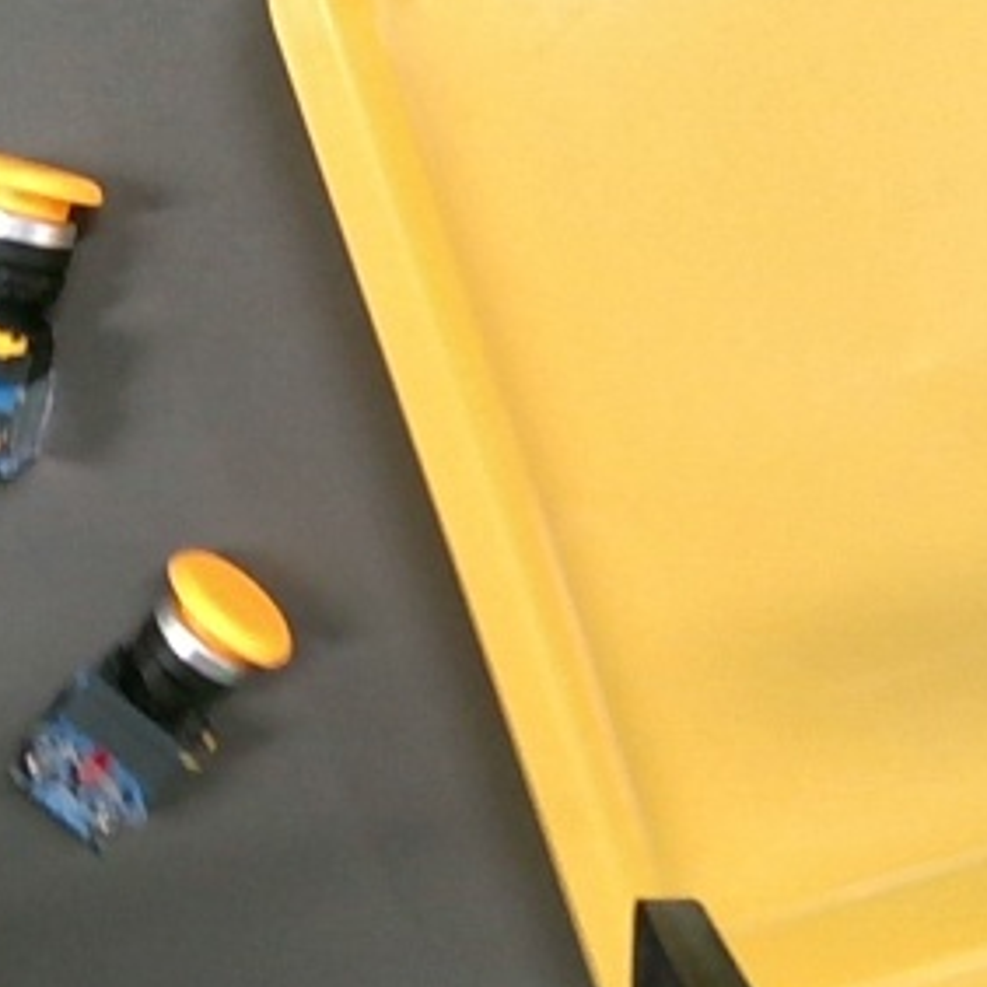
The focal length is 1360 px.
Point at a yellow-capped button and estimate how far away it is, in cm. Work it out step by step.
Pixel: (229, 607)
Opposite edges: (169, 562), (289, 658)
Size in pixels = √((289 − 169)² + (658 − 562)²) = 154 px
Physical size ≈ 4.0 cm
Distance = focal length × physical size / size in pixels = 1360 × 4.0 / 154 = 35.3 cm
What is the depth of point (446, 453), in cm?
33.5
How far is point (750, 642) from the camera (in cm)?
37.0
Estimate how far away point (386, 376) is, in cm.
36.3
